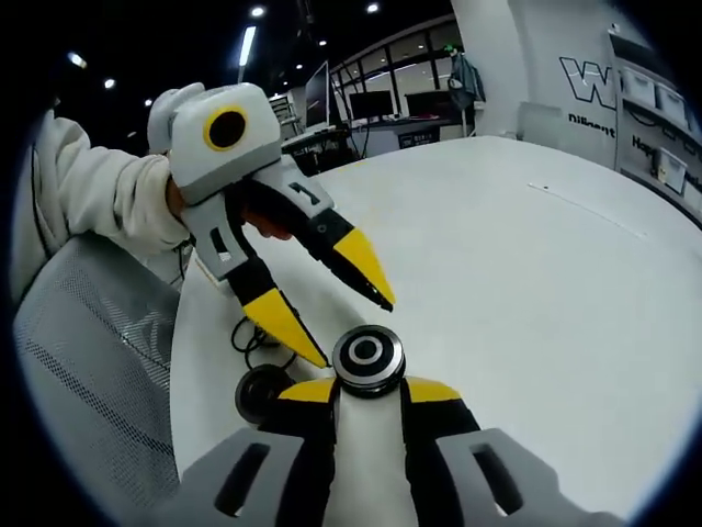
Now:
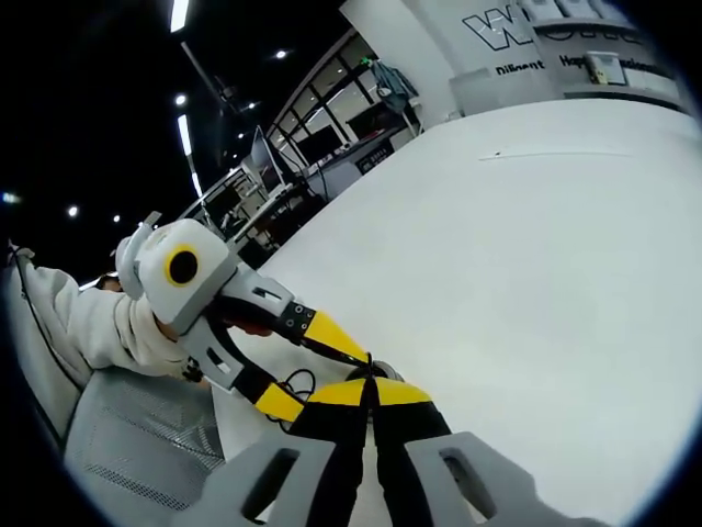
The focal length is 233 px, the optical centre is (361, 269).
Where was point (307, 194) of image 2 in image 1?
[344, 144]
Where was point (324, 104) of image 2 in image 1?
[391, 70]
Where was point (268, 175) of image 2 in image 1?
[315, 110]
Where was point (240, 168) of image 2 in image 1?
[285, 96]
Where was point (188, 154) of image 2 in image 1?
[241, 64]
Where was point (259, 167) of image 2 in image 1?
[309, 100]
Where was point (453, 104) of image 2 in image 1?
[514, 125]
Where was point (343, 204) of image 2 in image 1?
[383, 164]
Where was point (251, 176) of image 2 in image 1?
[293, 107]
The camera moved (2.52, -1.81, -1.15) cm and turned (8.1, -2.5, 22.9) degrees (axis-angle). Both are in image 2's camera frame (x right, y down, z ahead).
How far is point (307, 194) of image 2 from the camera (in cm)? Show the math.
Match in image 1: (344, 144)
Lens distortion: too large to triangulate
Depth by eye ≈ 87.1 cm
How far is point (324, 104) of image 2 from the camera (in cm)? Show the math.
Match in image 1: (391, 70)
Lens distortion: too large to triangulate
Depth by eye ≈ 335.8 cm
